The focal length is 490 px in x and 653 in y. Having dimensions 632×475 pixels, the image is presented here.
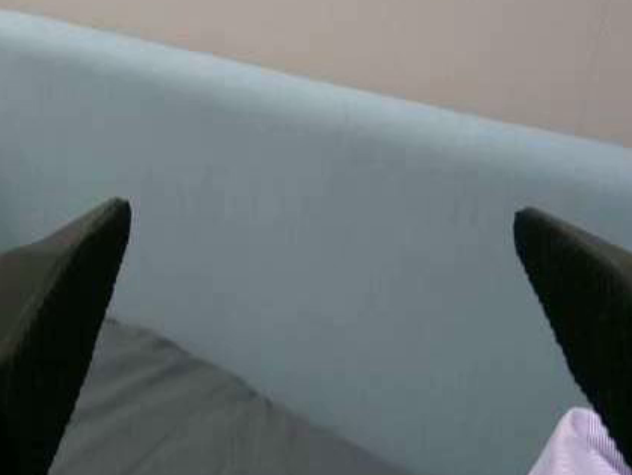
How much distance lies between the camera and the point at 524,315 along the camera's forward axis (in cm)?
63.9

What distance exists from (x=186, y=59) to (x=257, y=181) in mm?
201

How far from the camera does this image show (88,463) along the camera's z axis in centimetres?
52.0

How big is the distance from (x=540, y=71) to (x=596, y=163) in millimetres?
156

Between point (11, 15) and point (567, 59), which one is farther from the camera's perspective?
point (11, 15)

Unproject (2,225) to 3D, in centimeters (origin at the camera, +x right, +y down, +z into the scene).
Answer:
(-64.4, -1.8, 95.1)

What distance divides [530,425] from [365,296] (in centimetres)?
24.5

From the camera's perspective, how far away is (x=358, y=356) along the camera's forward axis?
72.5cm

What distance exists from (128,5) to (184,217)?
0.36m

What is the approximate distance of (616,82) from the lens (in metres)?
0.69

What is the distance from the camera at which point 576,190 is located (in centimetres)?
60.2

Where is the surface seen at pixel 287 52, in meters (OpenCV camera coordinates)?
(-0.051, -0.235, 0.822)

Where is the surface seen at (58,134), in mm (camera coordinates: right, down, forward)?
(-475, -141, 859)

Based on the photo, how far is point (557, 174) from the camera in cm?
61.0

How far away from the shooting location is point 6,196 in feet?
3.06

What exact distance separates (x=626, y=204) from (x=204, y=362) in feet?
1.91

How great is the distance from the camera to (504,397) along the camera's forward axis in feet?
2.18

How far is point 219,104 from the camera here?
0.74 meters

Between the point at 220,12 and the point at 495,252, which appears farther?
the point at 220,12

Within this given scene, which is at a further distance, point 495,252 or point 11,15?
point 11,15

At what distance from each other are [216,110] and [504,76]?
1.406 feet
